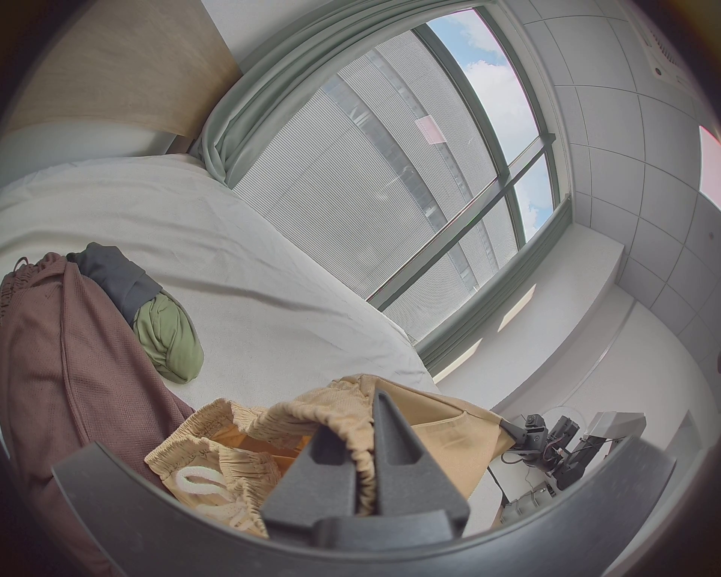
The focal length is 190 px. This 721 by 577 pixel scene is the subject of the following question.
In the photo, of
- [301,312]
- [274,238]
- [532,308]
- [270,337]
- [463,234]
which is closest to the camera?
[270,337]

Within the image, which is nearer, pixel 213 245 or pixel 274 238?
pixel 213 245

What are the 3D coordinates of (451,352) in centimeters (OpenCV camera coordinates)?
(103.8, 72.7, 203.4)

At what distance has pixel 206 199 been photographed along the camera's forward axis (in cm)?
56.7

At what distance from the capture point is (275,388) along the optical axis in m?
0.324

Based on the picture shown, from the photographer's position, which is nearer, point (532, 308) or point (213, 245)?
point (213, 245)

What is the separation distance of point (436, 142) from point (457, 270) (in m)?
1.062

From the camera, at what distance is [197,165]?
0.635m

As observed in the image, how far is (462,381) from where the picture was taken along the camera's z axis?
180.8cm

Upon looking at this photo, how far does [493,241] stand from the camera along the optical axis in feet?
5.307

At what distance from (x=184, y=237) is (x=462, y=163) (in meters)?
1.722

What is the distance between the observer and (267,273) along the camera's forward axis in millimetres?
600

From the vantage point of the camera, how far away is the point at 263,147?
789 mm

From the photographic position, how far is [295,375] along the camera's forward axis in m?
0.390

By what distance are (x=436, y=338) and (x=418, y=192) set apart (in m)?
1.347

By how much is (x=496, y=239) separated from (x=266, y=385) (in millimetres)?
2081

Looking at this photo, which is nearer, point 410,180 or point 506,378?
point 410,180

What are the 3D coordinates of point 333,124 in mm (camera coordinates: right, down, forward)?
(-155, -947, 912)

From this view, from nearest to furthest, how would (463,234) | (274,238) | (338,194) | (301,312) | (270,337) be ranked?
(270,337)
(301,312)
(274,238)
(338,194)
(463,234)

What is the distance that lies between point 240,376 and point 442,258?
5.092 ft

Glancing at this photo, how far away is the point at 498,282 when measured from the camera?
169.6 cm

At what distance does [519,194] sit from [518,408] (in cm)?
224.8

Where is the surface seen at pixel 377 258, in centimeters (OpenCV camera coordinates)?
(12.9, -22.8, 147.0)
